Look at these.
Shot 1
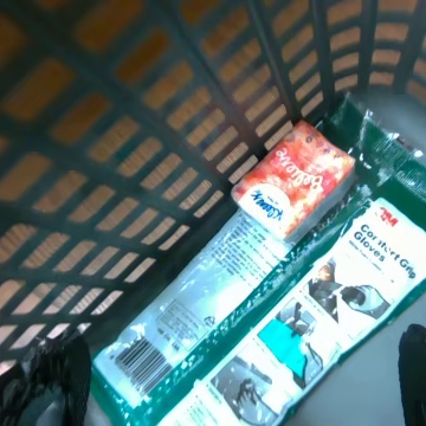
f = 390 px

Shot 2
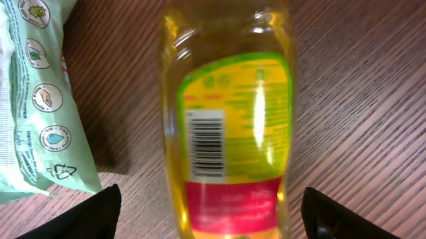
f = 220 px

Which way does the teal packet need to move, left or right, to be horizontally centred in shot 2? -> Right.
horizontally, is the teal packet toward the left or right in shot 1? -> Right.
